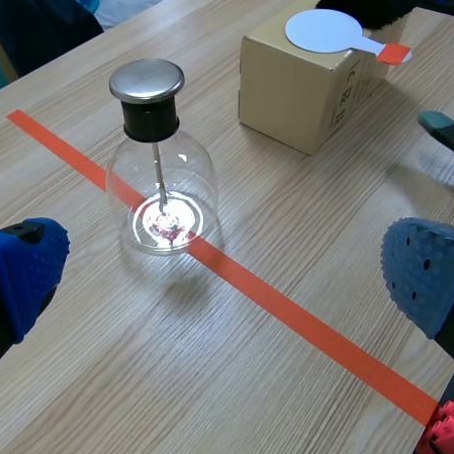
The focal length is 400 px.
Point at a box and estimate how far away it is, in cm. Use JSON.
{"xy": [299, 94], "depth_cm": 37.8}
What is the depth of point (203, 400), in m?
0.280
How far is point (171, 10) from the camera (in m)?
0.637
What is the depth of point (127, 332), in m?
0.315
